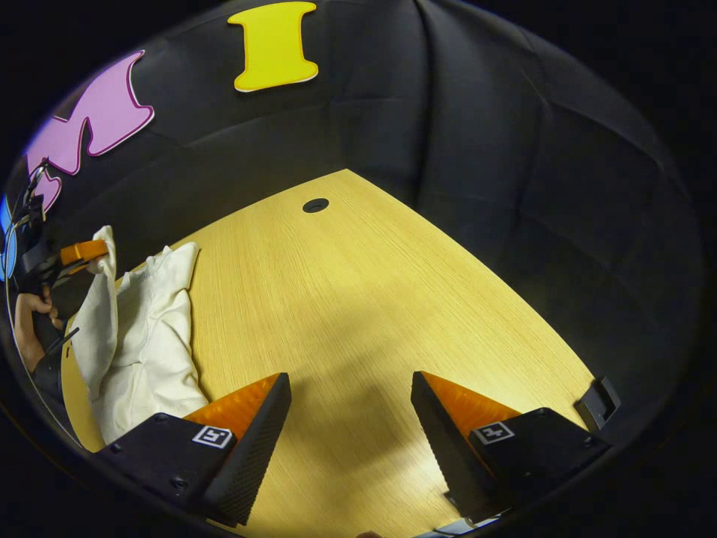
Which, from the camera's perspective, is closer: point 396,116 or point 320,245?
point 320,245

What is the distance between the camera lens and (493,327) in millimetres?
246

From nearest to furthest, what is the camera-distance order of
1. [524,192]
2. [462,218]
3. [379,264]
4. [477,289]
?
[477,289]
[379,264]
[524,192]
[462,218]

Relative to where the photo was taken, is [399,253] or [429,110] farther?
[429,110]

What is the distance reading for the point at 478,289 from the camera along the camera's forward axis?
287 millimetres

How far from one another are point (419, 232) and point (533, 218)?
1.171ft

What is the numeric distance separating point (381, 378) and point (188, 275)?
0.395m

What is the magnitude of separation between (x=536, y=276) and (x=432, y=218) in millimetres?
356

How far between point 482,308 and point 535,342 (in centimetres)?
8.9

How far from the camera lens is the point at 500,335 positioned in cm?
23.7

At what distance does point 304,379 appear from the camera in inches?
9.32

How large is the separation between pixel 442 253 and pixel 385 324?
15.1cm

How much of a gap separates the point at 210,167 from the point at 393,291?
0.455 m

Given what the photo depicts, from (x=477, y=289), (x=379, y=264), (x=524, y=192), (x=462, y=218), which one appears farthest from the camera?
(x=462, y=218)

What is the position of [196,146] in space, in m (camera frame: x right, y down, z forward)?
(-0.312, -0.279, 0.331)

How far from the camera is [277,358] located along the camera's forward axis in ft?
0.848

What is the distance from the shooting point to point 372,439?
0.590 feet

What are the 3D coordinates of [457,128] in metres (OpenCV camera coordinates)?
(0.238, -0.374, 0.440)

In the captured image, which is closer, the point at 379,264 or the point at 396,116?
the point at 379,264

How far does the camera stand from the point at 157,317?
27.9 cm

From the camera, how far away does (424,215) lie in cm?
66.5

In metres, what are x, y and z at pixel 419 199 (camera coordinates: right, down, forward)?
(0.177, -0.228, 0.649)

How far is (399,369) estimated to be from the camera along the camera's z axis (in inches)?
9.17
